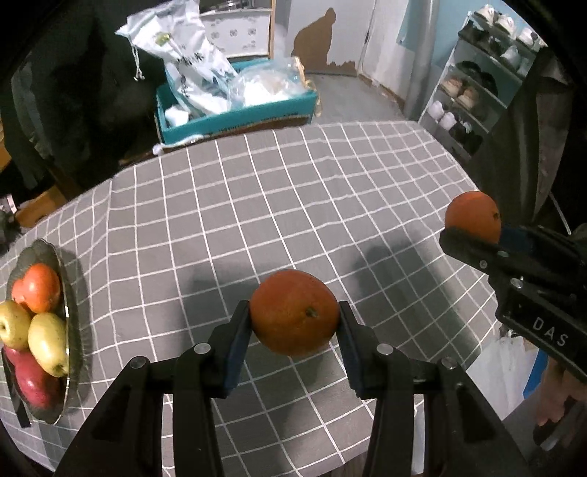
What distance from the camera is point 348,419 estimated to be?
5.98 inches

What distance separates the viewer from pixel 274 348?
9.7cm

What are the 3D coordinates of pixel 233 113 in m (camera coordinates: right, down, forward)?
(-0.113, -0.260, 0.373)

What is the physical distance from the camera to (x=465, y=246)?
10.2cm

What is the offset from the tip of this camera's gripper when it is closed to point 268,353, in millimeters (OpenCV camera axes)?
(-21, 63, 61)

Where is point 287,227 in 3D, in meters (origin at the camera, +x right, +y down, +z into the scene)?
(-0.005, -0.023, 0.258)

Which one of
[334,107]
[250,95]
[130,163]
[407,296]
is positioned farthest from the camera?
[334,107]

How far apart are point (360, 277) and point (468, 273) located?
0.177 m

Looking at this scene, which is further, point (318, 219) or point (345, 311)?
point (318, 219)

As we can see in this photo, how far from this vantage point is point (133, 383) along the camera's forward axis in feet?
0.163

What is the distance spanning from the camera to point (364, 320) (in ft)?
0.700

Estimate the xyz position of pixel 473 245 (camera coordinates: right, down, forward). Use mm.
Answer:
(102, -1, 97)

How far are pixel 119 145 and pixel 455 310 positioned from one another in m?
0.929

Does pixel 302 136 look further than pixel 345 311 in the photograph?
Yes

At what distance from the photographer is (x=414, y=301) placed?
22.6cm

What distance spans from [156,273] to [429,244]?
1.102 feet

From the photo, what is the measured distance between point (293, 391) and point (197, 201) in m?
0.232

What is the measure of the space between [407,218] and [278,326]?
0.872ft

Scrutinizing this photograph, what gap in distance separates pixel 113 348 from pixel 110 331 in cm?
1.7

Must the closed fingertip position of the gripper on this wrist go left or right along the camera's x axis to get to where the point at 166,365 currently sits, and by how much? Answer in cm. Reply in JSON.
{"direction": "left", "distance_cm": 4.7}

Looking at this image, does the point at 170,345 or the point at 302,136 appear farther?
the point at 302,136

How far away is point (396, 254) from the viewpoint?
0.258 m

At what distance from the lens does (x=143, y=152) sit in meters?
0.610

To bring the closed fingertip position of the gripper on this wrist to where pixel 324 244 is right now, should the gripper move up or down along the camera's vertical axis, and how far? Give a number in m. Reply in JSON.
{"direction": "up", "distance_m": 0.038}

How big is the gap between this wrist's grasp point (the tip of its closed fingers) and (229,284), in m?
0.107

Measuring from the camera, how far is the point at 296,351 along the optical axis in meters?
0.094

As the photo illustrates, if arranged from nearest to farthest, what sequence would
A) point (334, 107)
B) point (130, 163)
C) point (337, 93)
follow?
point (130, 163)
point (334, 107)
point (337, 93)
